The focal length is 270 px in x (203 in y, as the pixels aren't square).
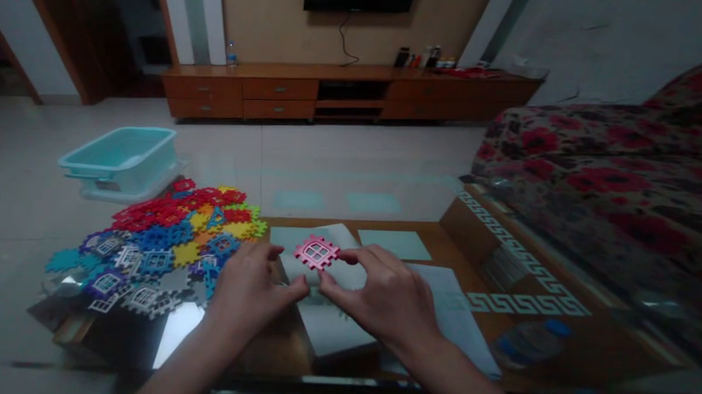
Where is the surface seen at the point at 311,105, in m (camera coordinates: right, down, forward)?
(-0.261, -0.857, 1.824)

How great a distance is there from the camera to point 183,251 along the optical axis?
46.2 centimetres

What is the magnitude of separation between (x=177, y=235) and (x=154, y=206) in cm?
12.5

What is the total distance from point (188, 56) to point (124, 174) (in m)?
1.76

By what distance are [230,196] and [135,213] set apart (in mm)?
205

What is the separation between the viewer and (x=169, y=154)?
0.61 metres

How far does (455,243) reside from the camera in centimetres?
108.7

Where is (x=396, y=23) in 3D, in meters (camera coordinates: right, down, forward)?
(0.349, -1.595, 1.763)

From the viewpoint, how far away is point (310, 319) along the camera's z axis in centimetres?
65.4

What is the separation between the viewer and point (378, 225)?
1148 mm

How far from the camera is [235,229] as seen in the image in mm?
515

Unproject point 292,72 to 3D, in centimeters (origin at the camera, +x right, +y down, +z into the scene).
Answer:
(-37.7, -115.4, 170.6)

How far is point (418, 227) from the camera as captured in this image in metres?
1.15

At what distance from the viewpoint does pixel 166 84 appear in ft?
4.58

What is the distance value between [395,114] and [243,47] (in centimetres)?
123.7

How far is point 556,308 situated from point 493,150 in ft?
3.32

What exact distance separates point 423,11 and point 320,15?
0.70 m

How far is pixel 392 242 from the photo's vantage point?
622mm
